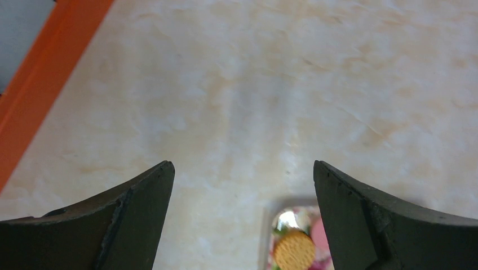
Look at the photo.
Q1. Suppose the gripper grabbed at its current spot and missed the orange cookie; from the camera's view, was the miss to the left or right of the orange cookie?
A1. Left

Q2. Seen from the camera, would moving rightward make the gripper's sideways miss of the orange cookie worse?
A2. No

